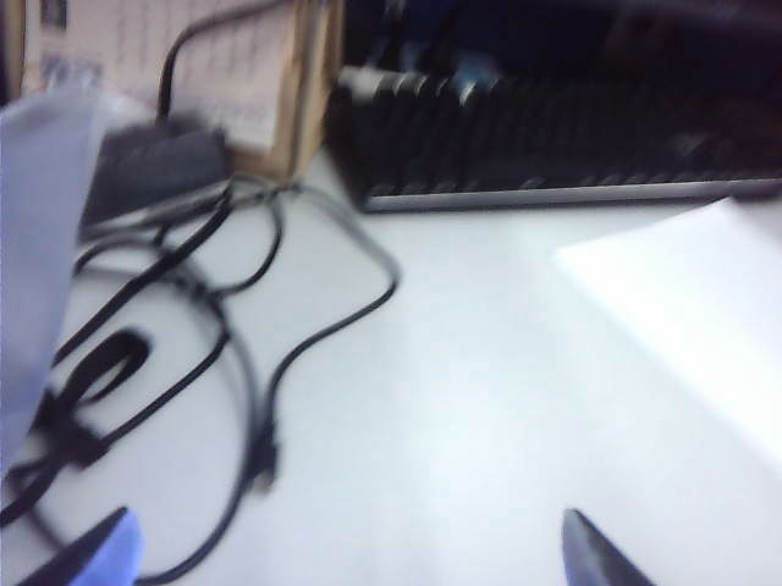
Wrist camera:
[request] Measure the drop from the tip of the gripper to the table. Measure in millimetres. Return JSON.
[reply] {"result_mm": 132}
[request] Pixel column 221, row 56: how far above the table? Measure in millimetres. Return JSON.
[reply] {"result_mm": 83}
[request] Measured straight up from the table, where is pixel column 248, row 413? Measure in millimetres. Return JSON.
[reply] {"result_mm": 0}
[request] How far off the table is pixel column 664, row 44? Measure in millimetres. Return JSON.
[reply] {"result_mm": 79}
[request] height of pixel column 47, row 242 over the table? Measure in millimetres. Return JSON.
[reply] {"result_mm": 40}
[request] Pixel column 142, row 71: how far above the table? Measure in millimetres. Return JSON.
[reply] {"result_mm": 67}
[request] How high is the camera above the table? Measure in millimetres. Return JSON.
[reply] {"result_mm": 225}
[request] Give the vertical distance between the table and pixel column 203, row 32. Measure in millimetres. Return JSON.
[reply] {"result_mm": 94}
